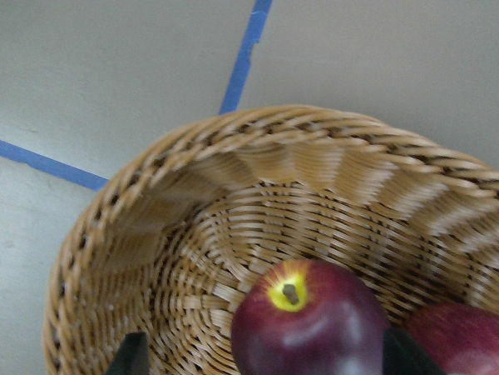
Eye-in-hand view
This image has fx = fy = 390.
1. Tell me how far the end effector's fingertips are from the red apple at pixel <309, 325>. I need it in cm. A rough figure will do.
Looks like 3 cm.
